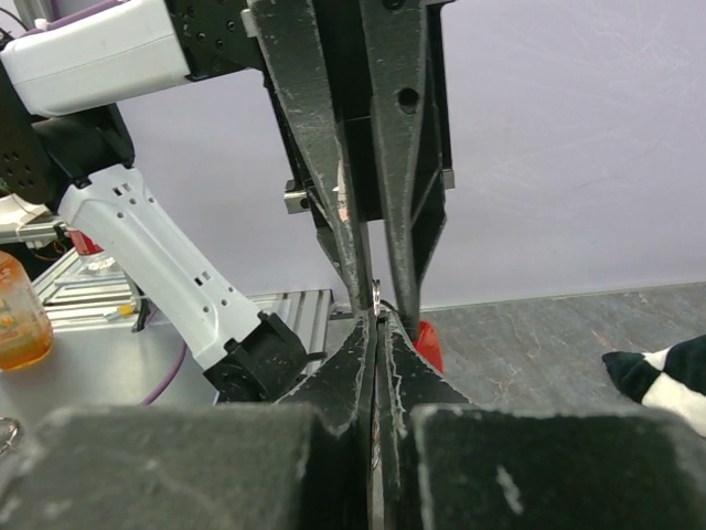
Comparing the surface at 106,331 and the surface at 648,126, the smaller distance from the camera belongs to the surface at 648,126.
Looking through the camera, the surface at 109,320 is about 31.2in away.
Looking through the camera, the surface at 603,25 is about 23.4in away.
In this image, the depth of the surface at 676,151 is roughly 26.2in.
